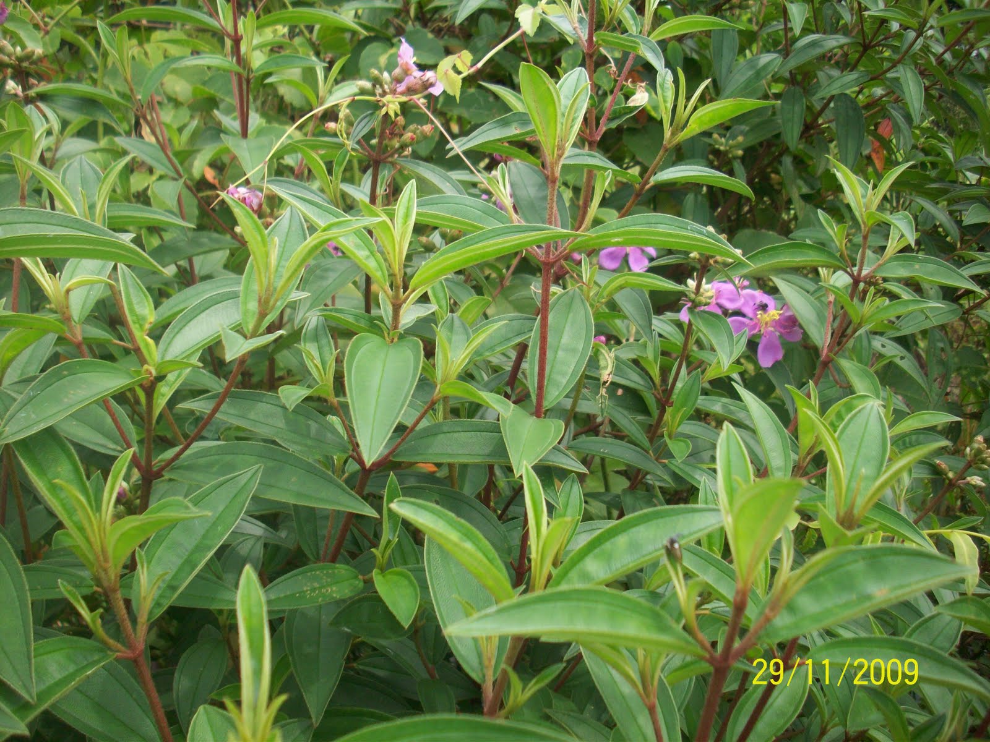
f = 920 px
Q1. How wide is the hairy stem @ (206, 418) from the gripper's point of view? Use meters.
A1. 0.004 meters.

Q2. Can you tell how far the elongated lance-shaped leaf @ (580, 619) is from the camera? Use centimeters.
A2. 35.0 centimeters.

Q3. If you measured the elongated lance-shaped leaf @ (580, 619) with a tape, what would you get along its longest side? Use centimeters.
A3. 9.6 centimeters.

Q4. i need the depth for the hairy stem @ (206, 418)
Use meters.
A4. 0.504 meters.

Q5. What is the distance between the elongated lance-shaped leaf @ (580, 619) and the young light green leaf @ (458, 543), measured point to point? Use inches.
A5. 2.3 inches.

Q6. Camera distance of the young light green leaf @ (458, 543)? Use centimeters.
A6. 37.4 centimeters.

